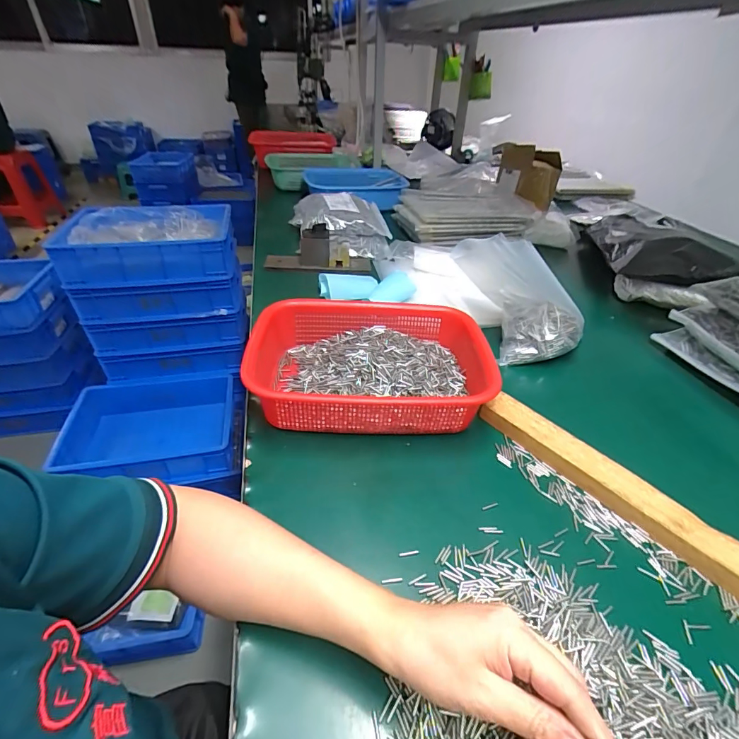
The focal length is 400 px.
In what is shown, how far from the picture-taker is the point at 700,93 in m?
1.289

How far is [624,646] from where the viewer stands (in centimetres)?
30.5

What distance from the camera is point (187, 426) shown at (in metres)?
1.231

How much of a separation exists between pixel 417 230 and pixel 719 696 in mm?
833

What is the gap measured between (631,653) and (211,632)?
949 mm

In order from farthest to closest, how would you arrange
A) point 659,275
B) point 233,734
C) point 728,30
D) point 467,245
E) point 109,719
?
point 728,30, point 659,275, point 467,245, point 233,734, point 109,719

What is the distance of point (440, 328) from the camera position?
1.875 ft

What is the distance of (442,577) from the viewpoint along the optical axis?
342mm

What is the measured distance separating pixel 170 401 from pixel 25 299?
1.603 ft

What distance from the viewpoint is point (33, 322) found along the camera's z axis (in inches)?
46.79

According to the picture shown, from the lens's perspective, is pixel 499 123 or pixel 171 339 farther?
pixel 499 123

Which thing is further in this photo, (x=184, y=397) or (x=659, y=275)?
(x=184, y=397)

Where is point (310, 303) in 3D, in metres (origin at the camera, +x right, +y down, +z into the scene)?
(-0.083, -0.093, 0.560)

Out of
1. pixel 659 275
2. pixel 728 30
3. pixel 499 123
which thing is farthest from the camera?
pixel 499 123

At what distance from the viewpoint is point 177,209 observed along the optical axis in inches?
44.09

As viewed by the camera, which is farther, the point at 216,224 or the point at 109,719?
the point at 216,224

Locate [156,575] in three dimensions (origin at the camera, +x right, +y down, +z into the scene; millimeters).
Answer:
(-161, 156, 304)

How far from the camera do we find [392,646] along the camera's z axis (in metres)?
0.240

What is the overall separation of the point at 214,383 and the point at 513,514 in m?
1.029

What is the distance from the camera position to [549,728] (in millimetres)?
207

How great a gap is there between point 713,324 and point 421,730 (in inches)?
24.65

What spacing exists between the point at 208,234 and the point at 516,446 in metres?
0.972

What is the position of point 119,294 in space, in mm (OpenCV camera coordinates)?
(-626, -189, 1001)
